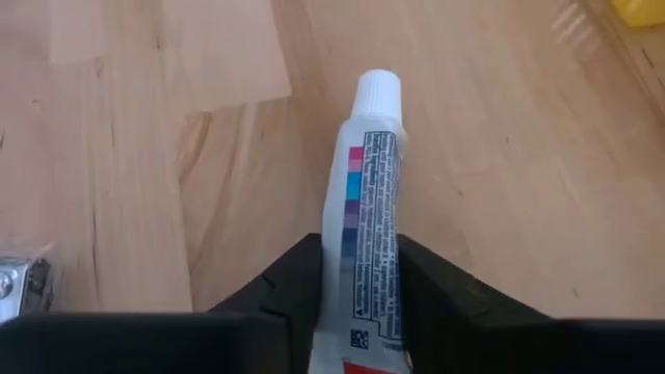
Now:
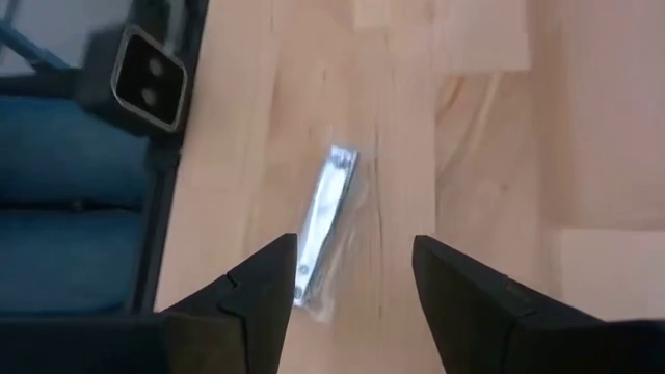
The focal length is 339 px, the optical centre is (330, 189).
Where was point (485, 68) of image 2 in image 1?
[237, 99]
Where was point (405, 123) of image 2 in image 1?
[137, 190]
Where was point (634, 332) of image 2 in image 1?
on the gripper
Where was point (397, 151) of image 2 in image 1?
[127, 234]
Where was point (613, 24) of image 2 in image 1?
[368, 36]
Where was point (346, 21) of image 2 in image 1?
[37, 55]
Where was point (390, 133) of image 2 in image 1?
[114, 209]
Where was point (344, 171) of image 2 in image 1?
[13, 300]
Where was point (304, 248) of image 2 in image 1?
out of view
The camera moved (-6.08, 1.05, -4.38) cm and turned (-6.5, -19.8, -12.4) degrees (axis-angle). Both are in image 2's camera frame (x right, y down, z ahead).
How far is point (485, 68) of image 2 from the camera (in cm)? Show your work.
Match in image 1: (237, 99)
Lens distortion: small
Without the rotation = (237, 99) rotated by (6.5, 19.8, 12.4) degrees = (380, 53)
Shift in x = 380 - 485 = -105 px
Pixels from centre = 380 - 330 = 50 px
Depth = (focal length · move right - pixels from centre · move ahead) / shift = (339 · (-6.08) - 50 · (-4.38)) / (-105) = (-2061.12 - (-219)) / (-105) = -1842.12 / (-105) = 17.5 cm
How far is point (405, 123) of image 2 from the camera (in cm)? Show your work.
Match in image 1: (137, 190)
Lens distortion: small
Without the rotation = (137, 190) rotated by (6.5, 19.8, 12.4) degrees = (277, 128)
Shift in x = 277 - 405 = -128 px
Pixels from centre = 277 - 330 = -53 px
Depth = (focal length · move right - pixels from centre · move ahead) / shift = (339 · (-6.08) - (-53) · (-4.38)) / (-128) = (-2061.12 - 232.14) / (-128) = -2293.26 / (-128) = 17.9 cm
